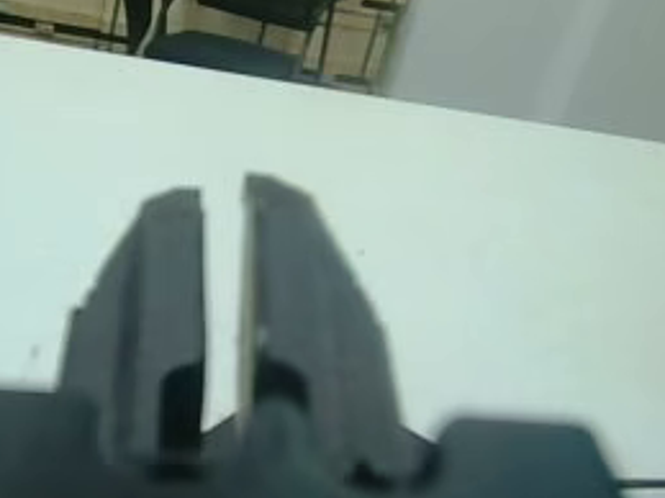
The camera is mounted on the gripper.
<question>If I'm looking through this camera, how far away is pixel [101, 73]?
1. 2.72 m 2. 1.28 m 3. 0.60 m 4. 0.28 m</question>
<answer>3. 0.60 m</answer>
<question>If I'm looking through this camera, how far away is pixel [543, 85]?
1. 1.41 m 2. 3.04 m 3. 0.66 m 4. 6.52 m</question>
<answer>2. 3.04 m</answer>
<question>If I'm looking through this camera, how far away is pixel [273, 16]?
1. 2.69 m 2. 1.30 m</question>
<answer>1. 2.69 m</answer>
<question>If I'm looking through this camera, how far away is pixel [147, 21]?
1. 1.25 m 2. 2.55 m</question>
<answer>2. 2.55 m</answer>
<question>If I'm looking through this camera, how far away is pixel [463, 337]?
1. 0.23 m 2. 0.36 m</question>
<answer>2. 0.36 m</answer>
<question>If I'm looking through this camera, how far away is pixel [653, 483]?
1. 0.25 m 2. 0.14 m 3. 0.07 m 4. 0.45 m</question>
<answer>1. 0.25 m</answer>
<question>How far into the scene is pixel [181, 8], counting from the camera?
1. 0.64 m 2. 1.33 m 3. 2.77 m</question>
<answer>3. 2.77 m</answer>
